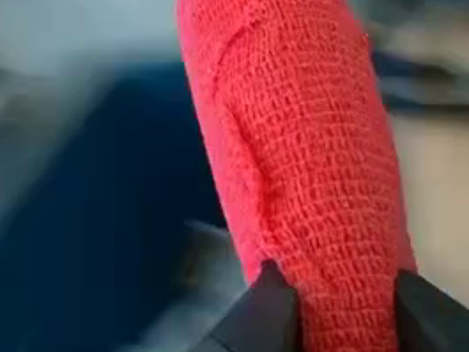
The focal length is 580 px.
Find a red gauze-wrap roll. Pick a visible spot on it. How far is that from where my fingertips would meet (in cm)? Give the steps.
Where the fingertips would meet: pixel (341, 287), depth ~ 11.0 cm
Red gauze-wrap roll: pixel (273, 38), depth ~ 10.4 cm
Forward = object depth - fingertip depth = 10.4 - 11.0 = -0.6 cm
Right of the fingertips ~ -1.3 cm
Down from the fingertips ~ -4.6 cm
Straight-line distance = sqrt(forward**2 + right**2 + down**2) = sqrt((-0.6)**2 + (-1.3)**2 + (-4.6)**2) = 4.8 cm
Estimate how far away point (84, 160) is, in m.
0.503
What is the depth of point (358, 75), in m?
0.106
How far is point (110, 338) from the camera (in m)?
0.519
